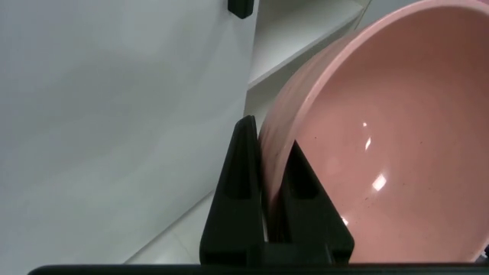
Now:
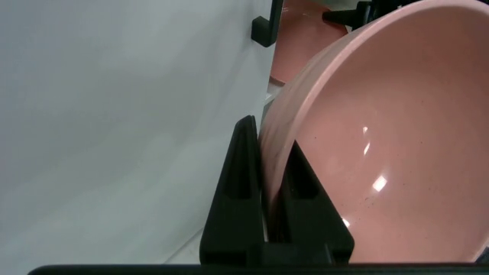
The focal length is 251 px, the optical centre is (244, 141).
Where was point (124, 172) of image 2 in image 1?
[91, 133]
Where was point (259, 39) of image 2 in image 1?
[236, 10]
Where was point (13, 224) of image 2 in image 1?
out of view
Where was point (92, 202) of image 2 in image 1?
[56, 160]
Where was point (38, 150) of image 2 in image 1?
out of view
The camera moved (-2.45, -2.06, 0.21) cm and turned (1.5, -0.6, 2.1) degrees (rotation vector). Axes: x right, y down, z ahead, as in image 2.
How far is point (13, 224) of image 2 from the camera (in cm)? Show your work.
Match in image 1: out of view, so can't triangulate
Depth ≈ 14.1 cm
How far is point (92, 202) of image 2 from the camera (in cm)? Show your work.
Match in image 1: (56, 160)
Lens distortion: small
Without the rotation = (56, 160) rotated by (-1.5, 0.6, -2.1) degrees = (61, 173)
Shift in x = 61 − 92 = -31 px
Pixels from centre = 61 − 244 = -183 px
Depth = (focal length × move right − pixels from centre × move ahead) / shift = (251 × (-2.45) − (-183) × 0.21) / (-31) = (-614.95 − (-38.43)) / (-31) = -576.52 / (-31) = 18.6 cm
